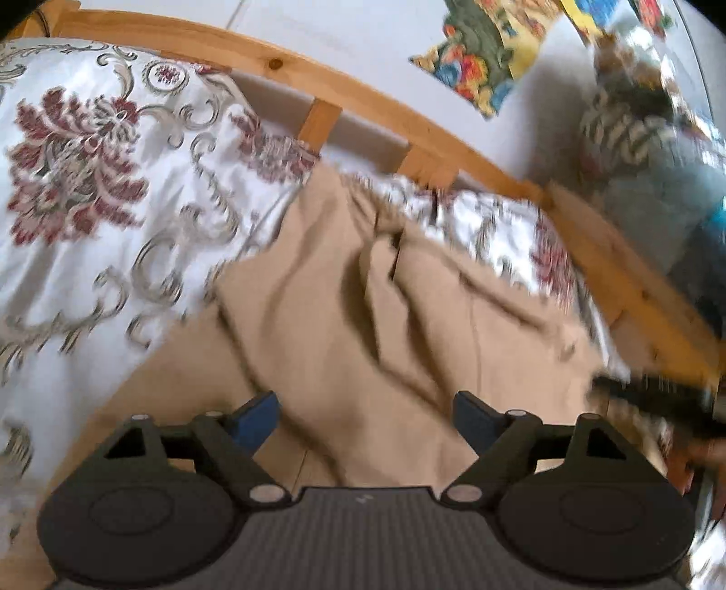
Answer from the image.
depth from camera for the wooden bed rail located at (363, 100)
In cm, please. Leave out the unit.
46.9
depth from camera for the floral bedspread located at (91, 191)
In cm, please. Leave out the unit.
19.8
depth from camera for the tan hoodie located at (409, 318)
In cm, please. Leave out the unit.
28.4
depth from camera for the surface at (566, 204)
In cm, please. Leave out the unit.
67.5
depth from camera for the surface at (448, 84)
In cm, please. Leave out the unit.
53.7
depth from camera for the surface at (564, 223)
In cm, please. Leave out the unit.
66.0
